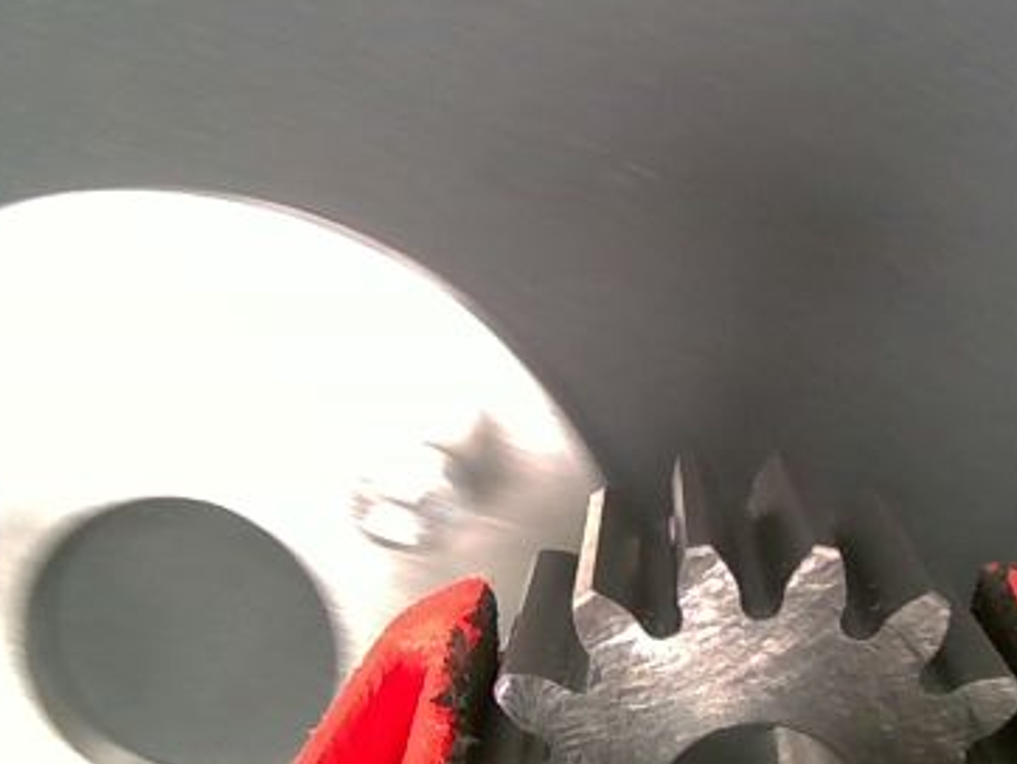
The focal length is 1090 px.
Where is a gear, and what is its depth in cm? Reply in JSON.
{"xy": [754, 709], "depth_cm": 7.6}
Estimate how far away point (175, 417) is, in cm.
15.6
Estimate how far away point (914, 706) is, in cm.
7.6
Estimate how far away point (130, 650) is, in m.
0.169
